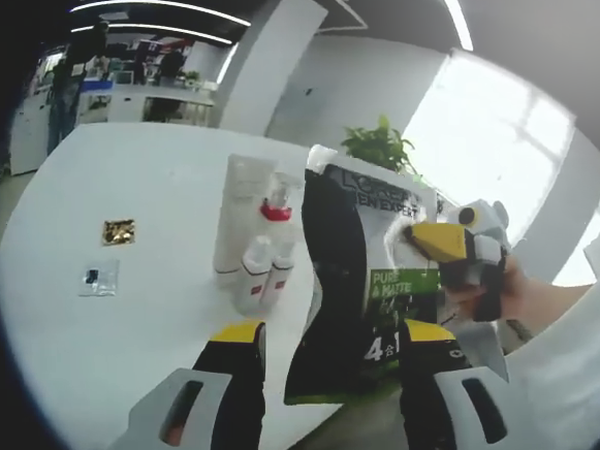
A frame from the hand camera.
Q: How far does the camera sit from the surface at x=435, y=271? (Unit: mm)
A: 135
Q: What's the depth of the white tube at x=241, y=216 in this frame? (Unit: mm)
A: 239
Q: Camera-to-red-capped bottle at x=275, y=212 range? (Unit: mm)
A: 264
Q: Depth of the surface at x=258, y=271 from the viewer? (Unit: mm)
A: 231
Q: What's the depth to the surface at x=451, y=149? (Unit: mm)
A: 1780
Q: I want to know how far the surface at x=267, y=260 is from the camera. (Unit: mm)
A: 232
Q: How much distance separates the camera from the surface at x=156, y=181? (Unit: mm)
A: 435
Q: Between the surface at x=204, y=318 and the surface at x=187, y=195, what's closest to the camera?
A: surface at x=204, y=318
